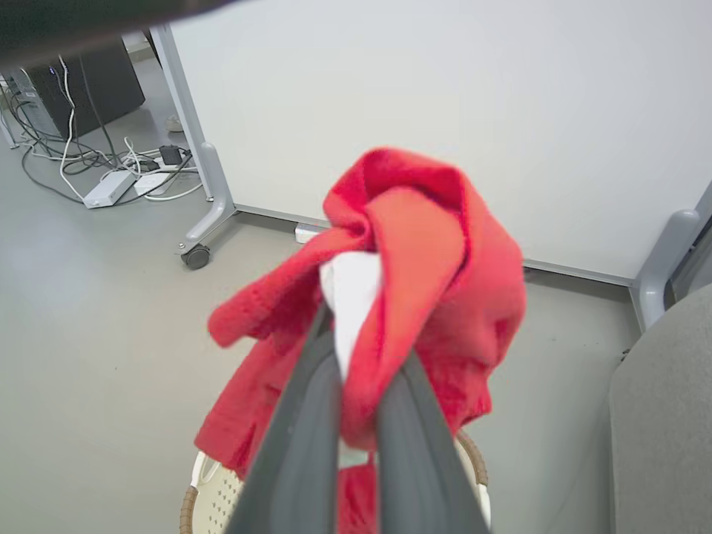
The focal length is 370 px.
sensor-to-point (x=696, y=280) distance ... 61.5 cm
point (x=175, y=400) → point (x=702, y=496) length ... 69.1 cm
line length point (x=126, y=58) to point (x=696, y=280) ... 239.6 cm
